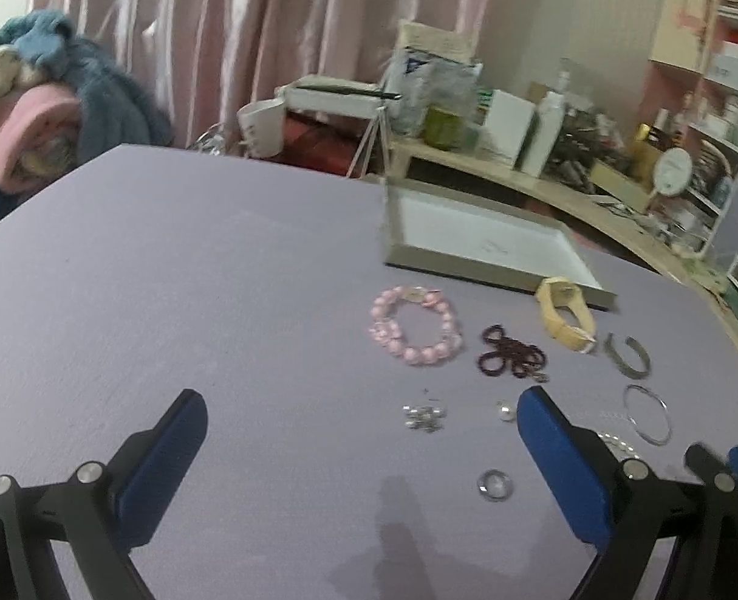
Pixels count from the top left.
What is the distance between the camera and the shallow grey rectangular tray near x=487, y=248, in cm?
45
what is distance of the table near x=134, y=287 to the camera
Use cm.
27
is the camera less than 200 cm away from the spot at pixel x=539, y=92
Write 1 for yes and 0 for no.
1
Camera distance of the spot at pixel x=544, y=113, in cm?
80
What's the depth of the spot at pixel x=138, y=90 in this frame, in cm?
86
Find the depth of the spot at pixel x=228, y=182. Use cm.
45
